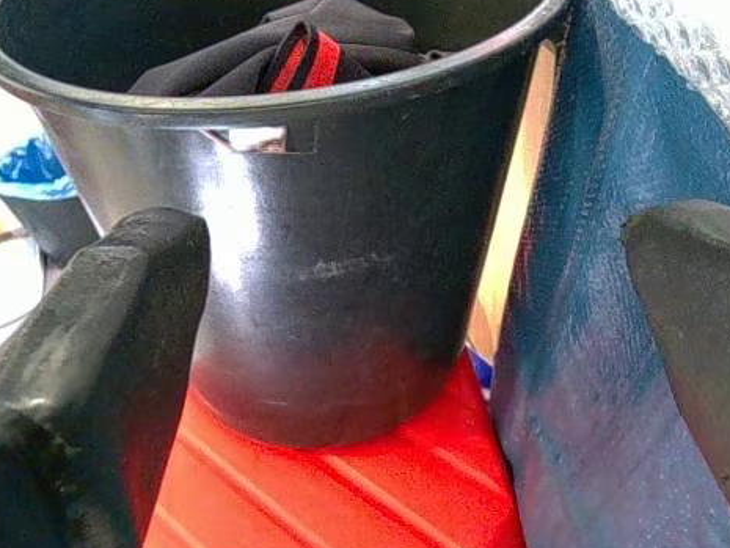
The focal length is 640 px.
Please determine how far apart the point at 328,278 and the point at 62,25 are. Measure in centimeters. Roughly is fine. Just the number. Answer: 23
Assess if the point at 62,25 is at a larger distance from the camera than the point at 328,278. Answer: Yes.
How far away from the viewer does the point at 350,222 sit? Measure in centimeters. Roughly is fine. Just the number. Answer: 27
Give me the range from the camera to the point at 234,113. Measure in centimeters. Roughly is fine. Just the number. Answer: 21
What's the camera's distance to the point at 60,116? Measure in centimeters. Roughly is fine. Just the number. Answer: 25
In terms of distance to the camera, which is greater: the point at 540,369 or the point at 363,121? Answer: point at 540,369
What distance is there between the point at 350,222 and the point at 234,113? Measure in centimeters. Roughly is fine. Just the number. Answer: 8
